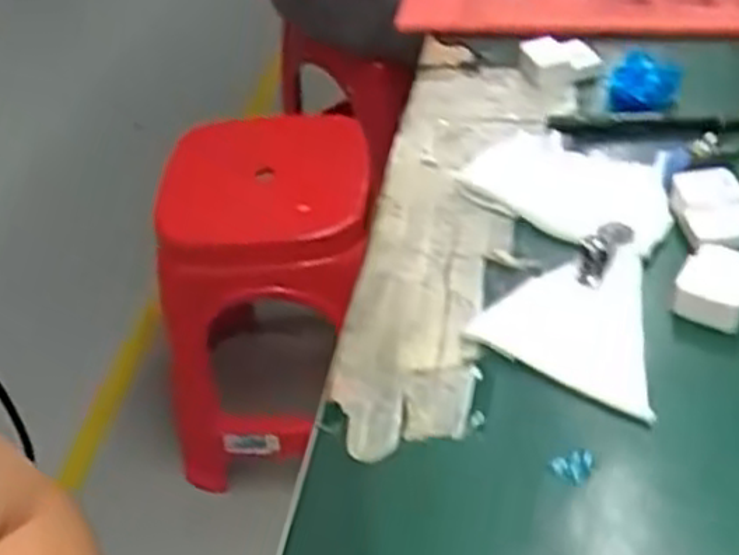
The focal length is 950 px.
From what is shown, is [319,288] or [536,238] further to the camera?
[319,288]

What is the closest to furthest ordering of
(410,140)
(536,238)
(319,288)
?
(536,238), (410,140), (319,288)

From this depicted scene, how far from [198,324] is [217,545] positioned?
1.246 feet

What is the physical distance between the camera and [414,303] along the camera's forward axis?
1.740 feet

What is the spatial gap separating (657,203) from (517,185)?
0.275 feet

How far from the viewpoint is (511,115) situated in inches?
25.90

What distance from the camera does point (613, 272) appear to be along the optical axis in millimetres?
524

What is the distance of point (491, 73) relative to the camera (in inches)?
27.42

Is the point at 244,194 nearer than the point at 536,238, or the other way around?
the point at 536,238

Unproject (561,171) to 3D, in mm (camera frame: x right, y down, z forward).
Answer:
(120, -66, 585)

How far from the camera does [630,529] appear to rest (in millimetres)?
405

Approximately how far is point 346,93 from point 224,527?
67.1cm

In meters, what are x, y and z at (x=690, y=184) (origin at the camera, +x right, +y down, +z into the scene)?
(0.189, -0.055, 0.552)

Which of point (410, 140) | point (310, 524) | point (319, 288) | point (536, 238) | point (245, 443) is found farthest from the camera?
point (245, 443)

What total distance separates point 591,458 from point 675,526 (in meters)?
0.050

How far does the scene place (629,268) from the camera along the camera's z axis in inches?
20.67

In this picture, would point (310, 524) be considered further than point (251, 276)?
No

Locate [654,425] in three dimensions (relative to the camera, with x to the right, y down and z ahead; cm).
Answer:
(13.6, 7.1, 44.7)

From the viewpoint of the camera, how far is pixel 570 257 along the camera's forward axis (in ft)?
1.760

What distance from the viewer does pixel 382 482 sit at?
442 millimetres

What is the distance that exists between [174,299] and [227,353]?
36.5cm

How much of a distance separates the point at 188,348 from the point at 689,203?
2.541 ft

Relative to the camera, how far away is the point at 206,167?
120.3 cm
